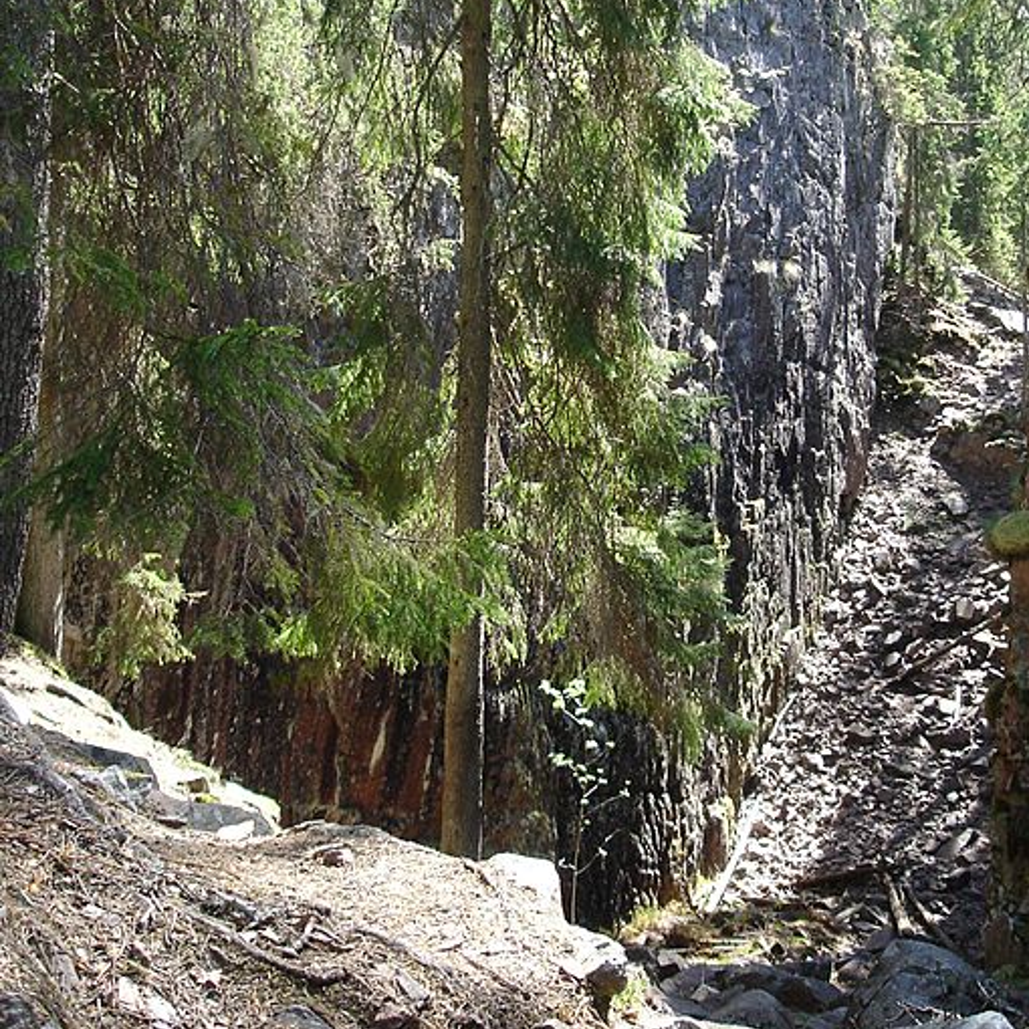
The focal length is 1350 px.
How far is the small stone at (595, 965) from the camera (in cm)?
421.9
